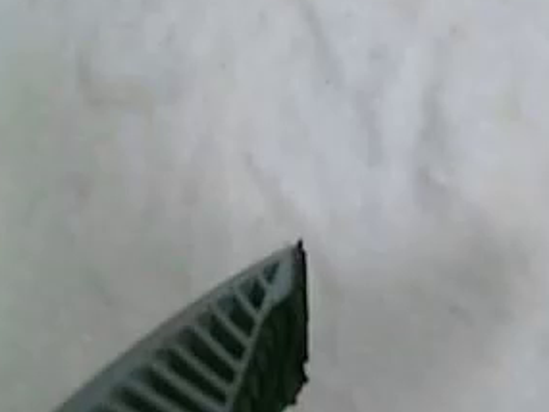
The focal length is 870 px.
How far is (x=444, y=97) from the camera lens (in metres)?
0.159

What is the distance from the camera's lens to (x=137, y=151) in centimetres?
17.8

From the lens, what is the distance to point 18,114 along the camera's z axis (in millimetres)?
188

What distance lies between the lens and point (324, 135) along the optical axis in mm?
166

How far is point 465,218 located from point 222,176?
0.156 ft

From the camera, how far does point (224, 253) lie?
0.169 metres

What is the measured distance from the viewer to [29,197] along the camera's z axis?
0.185 metres

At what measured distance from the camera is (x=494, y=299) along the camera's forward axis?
153mm

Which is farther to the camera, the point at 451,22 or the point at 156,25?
the point at 156,25

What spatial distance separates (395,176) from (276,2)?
1.70 inches

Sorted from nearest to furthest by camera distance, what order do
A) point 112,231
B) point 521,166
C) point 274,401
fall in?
point 274,401 < point 521,166 < point 112,231

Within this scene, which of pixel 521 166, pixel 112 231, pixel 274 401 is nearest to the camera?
pixel 274 401

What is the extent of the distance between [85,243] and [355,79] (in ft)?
0.206

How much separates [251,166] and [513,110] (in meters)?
0.051

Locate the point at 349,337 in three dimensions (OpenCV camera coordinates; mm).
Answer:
(14, 23, 160)

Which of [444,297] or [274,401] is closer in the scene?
[274,401]

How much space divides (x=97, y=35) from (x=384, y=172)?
0.226 feet

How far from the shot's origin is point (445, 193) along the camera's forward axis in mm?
157

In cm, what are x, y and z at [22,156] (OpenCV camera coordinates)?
(-5.2, -1.0, 18.7)

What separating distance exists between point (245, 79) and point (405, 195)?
0.130 feet

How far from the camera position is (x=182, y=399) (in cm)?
10.0

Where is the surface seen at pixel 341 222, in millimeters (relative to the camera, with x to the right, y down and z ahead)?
(12, 3, 163)
